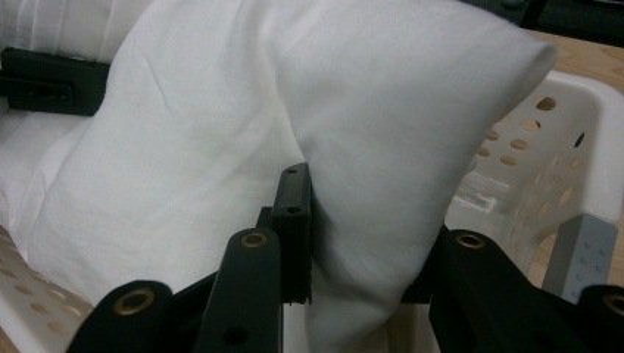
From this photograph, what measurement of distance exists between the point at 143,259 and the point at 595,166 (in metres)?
0.175

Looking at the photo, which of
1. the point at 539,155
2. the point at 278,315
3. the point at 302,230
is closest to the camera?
the point at 278,315

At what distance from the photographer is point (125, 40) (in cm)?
14.3

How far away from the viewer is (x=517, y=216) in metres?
0.177

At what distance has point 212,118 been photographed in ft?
0.348

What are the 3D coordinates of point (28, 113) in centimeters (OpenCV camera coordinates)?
(-13.1, -2.9, 14.7)

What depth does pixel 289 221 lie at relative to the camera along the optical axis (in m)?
0.073

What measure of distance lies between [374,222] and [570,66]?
273mm

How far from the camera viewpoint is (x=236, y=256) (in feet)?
0.209

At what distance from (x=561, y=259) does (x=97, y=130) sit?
0.634 ft

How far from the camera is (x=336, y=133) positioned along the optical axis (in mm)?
77

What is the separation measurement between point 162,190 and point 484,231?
0.584 ft

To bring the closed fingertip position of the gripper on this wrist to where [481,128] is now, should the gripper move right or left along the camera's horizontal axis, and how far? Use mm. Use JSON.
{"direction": "right", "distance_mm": 23}

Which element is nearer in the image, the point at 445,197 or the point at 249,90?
the point at 445,197

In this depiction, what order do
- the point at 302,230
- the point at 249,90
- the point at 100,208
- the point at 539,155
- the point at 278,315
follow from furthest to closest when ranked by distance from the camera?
the point at 539,155
the point at 100,208
the point at 249,90
the point at 302,230
the point at 278,315

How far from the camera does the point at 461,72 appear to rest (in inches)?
2.14

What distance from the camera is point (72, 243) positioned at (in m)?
0.145

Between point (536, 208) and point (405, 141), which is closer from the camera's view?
point (405, 141)

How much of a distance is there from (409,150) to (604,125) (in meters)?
0.117

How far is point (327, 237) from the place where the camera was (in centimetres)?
8.2

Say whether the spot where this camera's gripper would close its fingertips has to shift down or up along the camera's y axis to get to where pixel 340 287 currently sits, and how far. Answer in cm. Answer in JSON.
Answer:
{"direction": "down", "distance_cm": 2.2}

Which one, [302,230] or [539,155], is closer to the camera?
[302,230]

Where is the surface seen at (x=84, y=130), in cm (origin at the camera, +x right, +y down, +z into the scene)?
(-10.8, -2.2, 15.2)

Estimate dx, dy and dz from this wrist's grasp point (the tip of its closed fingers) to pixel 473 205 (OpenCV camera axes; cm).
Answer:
(9.3, 1.2, 8.8)

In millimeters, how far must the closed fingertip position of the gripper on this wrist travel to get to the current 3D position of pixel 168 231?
64

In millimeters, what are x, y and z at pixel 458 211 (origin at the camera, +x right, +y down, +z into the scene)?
(92, 22, 200)

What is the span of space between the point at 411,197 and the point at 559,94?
0.129 meters
